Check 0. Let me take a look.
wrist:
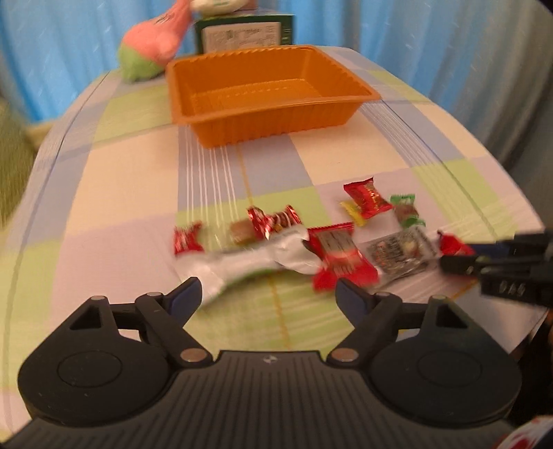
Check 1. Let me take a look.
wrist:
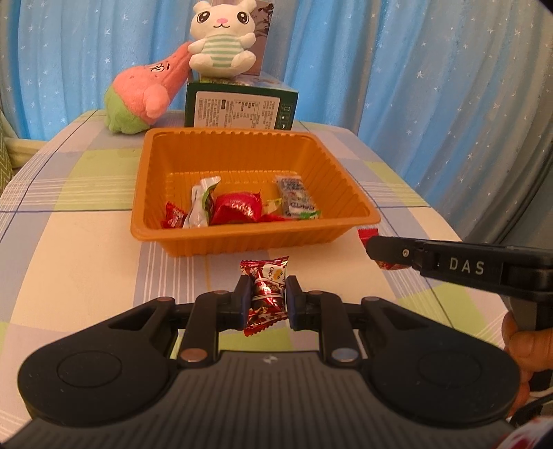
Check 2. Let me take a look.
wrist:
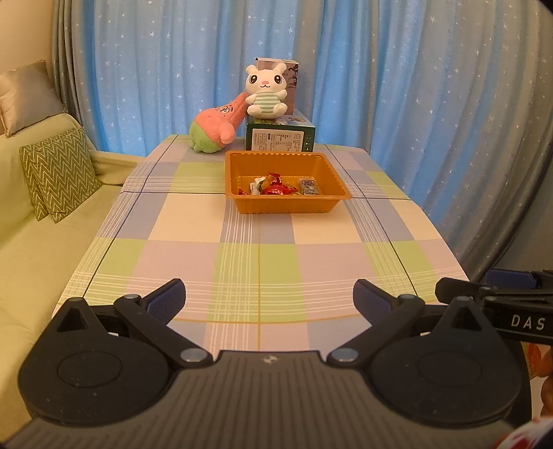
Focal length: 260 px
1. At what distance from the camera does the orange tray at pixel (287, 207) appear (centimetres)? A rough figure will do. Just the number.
56
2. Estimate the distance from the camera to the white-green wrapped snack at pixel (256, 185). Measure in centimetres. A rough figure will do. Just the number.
61
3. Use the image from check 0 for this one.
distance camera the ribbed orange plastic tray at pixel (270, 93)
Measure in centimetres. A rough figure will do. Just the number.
40
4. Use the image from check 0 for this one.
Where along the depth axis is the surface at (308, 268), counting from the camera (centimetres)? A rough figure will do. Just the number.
19
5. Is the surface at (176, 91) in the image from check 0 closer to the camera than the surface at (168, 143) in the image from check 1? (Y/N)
Y
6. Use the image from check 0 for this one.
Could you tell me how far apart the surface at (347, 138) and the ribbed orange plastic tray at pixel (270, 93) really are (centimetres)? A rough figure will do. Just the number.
16
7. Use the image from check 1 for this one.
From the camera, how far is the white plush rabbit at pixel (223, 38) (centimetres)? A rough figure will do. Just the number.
37
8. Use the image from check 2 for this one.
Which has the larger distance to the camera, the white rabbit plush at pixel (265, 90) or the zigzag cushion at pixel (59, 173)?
zigzag cushion
